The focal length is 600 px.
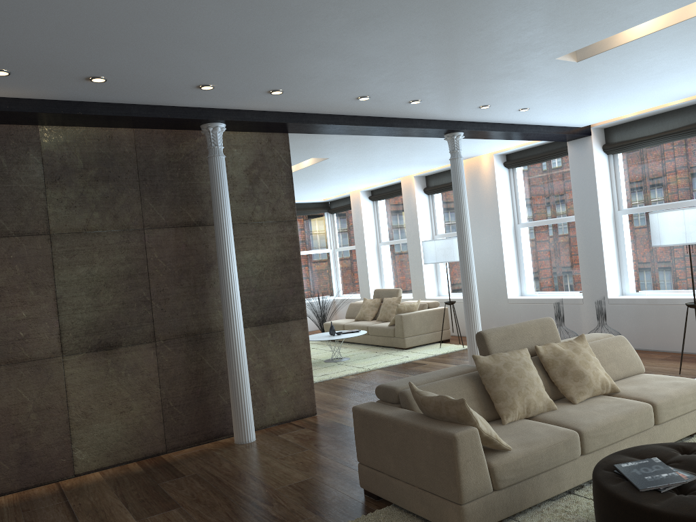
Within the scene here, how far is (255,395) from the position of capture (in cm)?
583

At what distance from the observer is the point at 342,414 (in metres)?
6.11

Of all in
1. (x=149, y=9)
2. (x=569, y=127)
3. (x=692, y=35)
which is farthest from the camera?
(x=569, y=127)

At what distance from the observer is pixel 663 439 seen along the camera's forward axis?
4135 millimetres

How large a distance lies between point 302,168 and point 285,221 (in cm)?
320

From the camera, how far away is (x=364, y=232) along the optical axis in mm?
12958

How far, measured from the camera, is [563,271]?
9137 millimetres

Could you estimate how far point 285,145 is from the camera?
6140mm

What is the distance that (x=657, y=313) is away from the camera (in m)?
7.59

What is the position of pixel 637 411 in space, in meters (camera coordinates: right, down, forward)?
(1.92, 1.00, 4.00)

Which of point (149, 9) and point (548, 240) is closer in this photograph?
point (149, 9)

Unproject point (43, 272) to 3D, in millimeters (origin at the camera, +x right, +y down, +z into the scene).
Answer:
(-2476, 97, 4897)

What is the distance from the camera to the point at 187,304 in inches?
217

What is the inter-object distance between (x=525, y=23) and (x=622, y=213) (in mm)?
5024

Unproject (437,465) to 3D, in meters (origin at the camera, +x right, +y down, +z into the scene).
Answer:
(0.48, 1.11, 3.27)

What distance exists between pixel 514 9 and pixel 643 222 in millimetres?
5246

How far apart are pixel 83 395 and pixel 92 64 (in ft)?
8.79

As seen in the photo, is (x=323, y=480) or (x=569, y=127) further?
(x=569, y=127)

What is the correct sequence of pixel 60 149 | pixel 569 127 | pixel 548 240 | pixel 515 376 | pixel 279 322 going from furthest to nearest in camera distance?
pixel 548 240
pixel 569 127
pixel 279 322
pixel 60 149
pixel 515 376

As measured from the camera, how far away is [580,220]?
8416mm

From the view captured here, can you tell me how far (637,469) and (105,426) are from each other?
4.09 m

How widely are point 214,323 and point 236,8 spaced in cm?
311

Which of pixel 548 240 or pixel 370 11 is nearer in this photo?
pixel 370 11
